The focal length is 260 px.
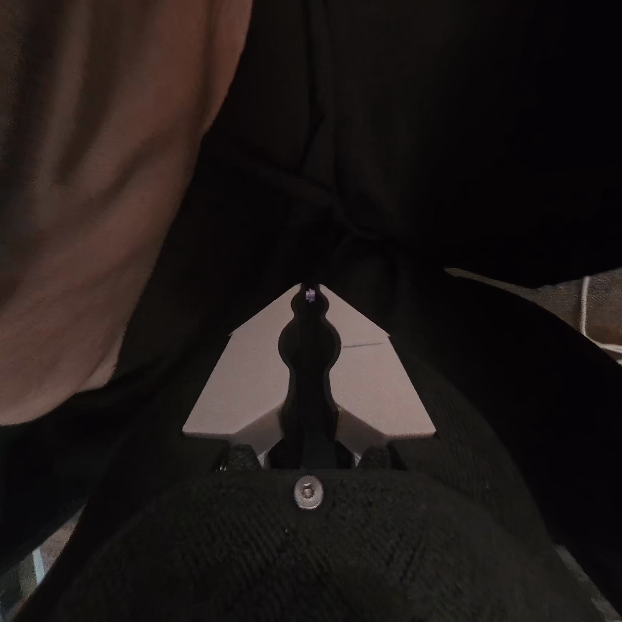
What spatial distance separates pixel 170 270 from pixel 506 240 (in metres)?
0.224

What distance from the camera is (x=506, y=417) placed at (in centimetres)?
15.9

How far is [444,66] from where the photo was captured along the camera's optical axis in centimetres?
12.7

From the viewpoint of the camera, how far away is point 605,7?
0.098 metres

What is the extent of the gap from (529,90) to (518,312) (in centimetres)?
14.7

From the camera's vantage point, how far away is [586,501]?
0.139 metres

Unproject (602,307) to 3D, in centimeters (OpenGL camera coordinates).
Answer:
(78.6, 1.0, -70.4)

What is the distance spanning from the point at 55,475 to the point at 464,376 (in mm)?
345

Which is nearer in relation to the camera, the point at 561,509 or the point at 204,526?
the point at 204,526

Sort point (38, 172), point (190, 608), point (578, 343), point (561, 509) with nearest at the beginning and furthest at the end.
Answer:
1. point (190, 608)
2. point (38, 172)
3. point (561, 509)
4. point (578, 343)

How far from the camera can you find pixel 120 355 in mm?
133

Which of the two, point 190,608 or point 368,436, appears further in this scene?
point 368,436

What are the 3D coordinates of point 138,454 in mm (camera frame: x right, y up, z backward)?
(-40, -33, -60)

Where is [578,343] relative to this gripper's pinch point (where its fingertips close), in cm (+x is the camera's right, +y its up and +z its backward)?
(19.2, -3.7, -3.4)

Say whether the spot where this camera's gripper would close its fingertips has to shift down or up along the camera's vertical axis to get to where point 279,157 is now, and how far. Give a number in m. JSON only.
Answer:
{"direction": "up", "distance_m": 0.058}

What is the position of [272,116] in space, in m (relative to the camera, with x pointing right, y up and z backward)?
(-0.017, 0.086, -0.115)

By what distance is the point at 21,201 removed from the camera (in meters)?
0.065

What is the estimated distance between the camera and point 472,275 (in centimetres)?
56.0

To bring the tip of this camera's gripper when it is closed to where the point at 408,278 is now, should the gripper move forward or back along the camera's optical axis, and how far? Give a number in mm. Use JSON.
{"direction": "forward", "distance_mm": 37}

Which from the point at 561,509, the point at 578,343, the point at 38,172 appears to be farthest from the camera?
the point at 578,343

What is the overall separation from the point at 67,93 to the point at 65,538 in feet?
6.238

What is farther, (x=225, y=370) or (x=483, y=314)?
(x=483, y=314)

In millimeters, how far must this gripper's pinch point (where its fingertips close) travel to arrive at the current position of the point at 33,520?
342

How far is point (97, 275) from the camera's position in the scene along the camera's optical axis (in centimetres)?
9.2

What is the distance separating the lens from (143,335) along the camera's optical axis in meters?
0.129

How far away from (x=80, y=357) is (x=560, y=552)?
0.943ft

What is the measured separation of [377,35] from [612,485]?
0.257 meters
